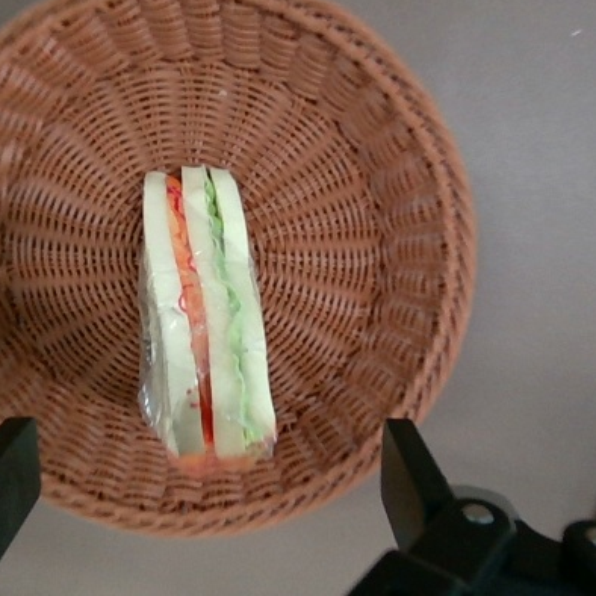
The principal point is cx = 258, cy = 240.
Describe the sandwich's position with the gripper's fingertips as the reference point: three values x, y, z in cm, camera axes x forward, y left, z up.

(8.3, 1.0, -1.3)

